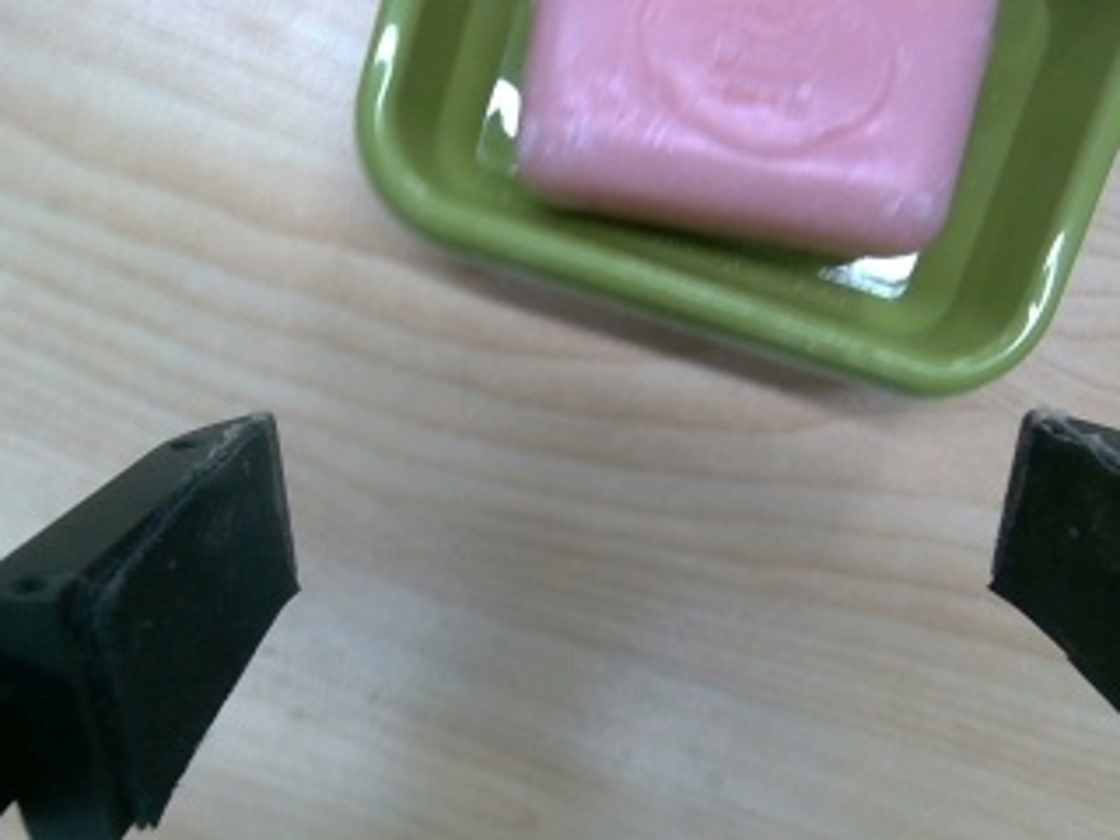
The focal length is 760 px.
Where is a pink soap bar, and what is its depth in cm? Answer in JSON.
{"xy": [754, 106], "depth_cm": 12.3}
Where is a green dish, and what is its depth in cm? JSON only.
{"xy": [701, 306], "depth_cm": 13.4}
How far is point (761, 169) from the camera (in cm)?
12.5
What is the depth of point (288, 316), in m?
0.166
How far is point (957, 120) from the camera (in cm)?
12.5
